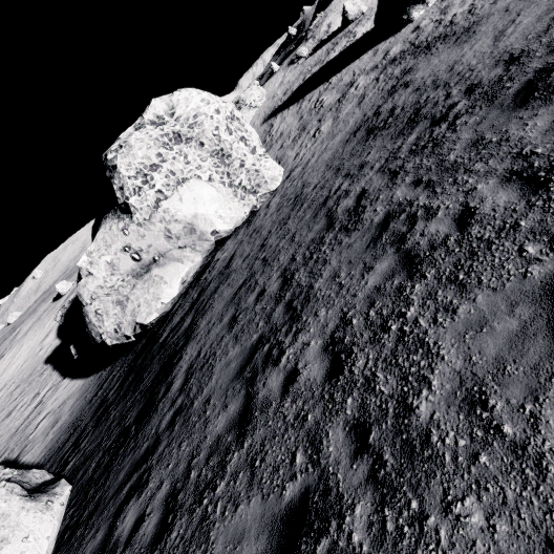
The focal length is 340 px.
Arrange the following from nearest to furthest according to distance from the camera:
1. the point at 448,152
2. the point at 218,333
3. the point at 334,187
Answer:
the point at 448,152 → the point at 218,333 → the point at 334,187

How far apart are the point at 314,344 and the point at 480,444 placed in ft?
10.7

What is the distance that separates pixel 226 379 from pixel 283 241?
537 centimetres

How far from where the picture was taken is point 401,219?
718 cm

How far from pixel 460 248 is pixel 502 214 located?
0.76 m

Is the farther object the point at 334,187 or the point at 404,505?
the point at 334,187

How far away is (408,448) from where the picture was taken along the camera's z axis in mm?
3840

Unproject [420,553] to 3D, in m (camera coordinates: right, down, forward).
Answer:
(1.23, 2.38, 3.15)

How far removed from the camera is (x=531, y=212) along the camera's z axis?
484 cm

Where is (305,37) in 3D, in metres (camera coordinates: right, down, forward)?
(4.34, -36.81, 49.24)

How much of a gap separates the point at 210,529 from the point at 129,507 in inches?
128

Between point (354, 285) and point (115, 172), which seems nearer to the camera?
point (354, 285)

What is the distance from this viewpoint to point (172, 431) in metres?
8.22

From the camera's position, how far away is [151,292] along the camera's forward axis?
640 inches

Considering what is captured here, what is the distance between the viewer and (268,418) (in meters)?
5.93

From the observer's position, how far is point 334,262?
8.03 m

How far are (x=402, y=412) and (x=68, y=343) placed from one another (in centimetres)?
3920

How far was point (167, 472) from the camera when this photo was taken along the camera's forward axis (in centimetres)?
712

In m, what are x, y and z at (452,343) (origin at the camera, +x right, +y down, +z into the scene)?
(2.15, 0.80, 4.32)

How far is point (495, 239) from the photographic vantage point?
497 cm

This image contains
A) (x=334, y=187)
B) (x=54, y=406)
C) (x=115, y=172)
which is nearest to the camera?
(x=334, y=187)

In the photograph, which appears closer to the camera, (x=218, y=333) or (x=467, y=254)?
(x=467, y=254)

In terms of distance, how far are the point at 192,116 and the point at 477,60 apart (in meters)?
11.1
